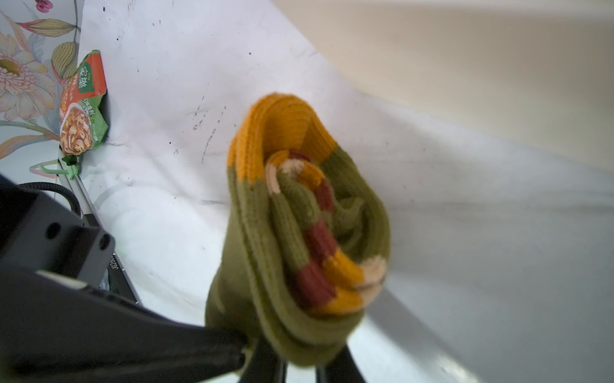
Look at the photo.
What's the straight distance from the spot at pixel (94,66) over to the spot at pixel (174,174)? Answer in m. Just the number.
0.234

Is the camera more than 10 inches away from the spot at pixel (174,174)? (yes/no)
no

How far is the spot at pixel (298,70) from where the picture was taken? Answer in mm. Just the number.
122

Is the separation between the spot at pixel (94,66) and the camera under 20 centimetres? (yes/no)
no

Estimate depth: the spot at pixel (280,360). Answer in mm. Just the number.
60

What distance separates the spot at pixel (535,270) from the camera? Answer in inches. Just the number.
2.9

